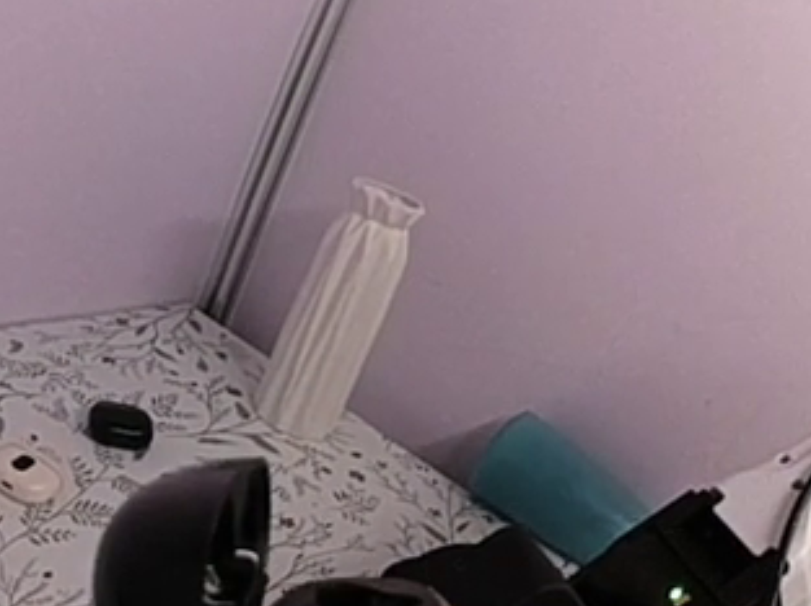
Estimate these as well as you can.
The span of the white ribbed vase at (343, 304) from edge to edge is 8 cm.
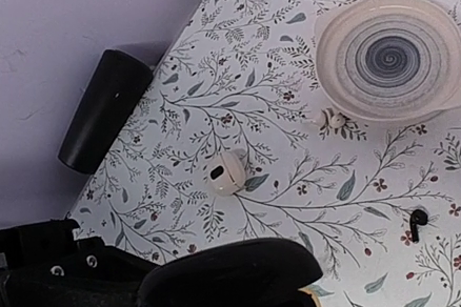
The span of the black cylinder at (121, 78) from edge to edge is 8 cm.
